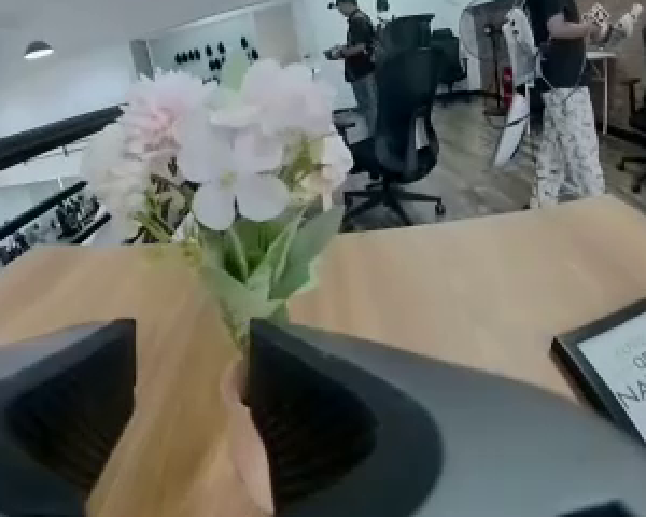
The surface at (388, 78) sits 5 feet from the camera.
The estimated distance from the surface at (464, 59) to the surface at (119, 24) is 19 feet.
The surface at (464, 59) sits 16 feet from the camera.
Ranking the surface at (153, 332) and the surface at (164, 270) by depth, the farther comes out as the surface at (164, 270).
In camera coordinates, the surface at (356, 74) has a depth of 10 feet.
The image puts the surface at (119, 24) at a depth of 12 feet.
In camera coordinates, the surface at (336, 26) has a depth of 15 feet.
